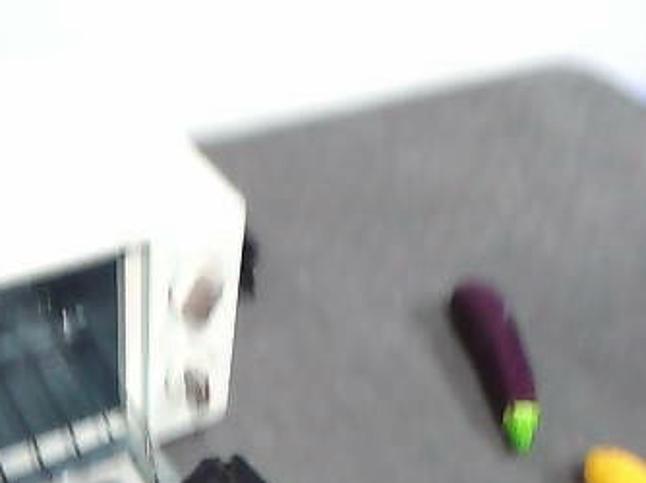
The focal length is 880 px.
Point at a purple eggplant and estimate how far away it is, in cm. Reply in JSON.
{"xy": [484, 325], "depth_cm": 70.5}
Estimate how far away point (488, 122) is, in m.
1.030
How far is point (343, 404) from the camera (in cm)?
67.8
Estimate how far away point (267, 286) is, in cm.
78.0
